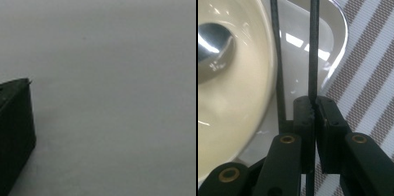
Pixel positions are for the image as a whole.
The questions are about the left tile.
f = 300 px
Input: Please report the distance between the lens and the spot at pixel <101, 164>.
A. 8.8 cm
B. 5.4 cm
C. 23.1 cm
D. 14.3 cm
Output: A.
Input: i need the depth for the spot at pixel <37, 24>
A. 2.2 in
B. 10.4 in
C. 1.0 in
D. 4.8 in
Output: D.
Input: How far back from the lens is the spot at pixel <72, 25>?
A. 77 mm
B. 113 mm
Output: B.
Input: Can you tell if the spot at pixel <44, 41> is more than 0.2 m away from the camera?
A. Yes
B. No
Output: B.
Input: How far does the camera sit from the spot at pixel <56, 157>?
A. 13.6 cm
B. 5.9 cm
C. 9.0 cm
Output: C.
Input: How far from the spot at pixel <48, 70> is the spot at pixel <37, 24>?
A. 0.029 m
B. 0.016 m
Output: A.
